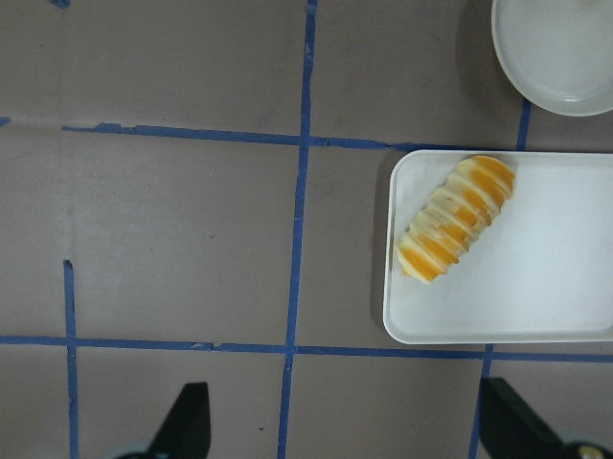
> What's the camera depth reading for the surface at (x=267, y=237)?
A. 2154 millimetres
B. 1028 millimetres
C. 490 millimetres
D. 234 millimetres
C
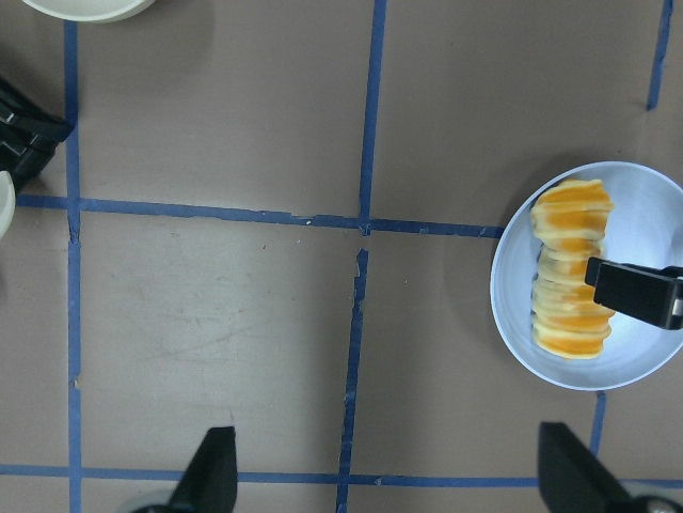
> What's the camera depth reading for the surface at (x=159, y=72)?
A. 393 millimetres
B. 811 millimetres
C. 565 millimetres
A
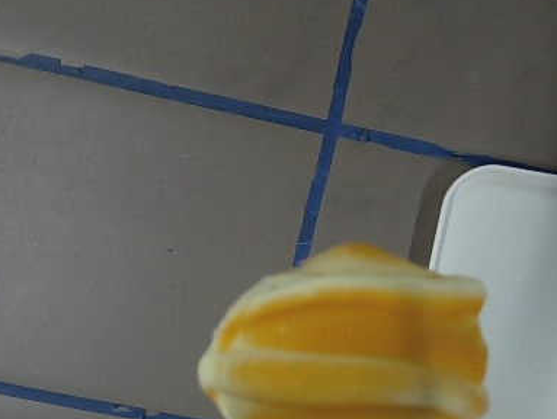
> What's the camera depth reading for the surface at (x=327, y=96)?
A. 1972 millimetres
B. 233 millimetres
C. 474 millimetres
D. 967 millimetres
C
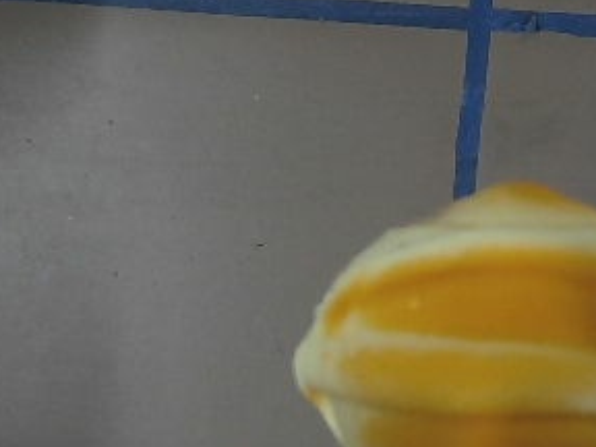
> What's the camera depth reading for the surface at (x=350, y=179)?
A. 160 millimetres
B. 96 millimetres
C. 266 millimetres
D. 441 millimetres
D
